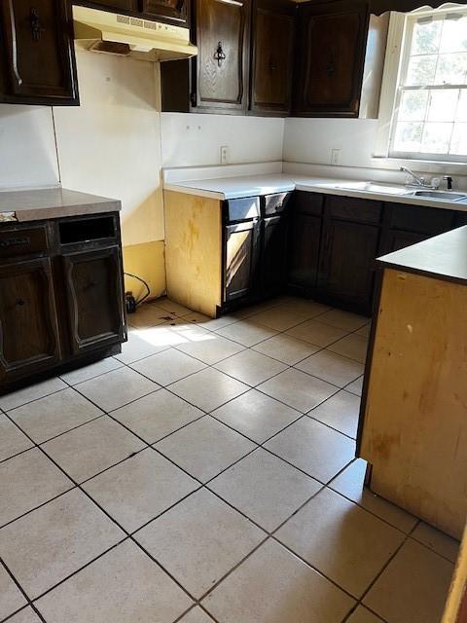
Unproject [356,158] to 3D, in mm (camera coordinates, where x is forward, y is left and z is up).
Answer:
(3701, -982, 1222)

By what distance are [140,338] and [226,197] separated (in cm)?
105

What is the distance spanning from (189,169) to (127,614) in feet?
9.34

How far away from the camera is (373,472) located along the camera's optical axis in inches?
68.6

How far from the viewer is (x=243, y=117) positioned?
3695 mm

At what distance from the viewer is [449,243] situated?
178 centimetres

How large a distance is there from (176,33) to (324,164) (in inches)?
68.2

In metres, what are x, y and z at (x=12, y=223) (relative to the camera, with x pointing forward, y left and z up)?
(2.04, 0.97, 0.39)

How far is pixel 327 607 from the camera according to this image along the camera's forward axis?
133cm

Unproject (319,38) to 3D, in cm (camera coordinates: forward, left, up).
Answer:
(333, -62, 196)

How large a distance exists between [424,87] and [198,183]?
1.75 metres

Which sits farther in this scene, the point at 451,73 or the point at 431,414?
the point at 451,73

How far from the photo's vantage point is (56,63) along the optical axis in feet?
7.36

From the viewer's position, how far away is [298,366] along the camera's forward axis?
2.67 meters

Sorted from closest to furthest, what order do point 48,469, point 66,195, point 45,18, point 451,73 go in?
point 48,469
point 45,18
point 66,195
point 451,73

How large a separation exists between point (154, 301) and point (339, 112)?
1.96 metres

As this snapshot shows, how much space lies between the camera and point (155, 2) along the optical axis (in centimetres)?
251

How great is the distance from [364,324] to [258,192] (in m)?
1.18

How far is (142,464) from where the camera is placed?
1860 mm

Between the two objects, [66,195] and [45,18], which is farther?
[66,195]

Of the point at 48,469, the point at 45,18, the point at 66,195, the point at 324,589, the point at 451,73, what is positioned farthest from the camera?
the point at 451,73

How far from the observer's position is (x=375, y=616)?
1.30 metres
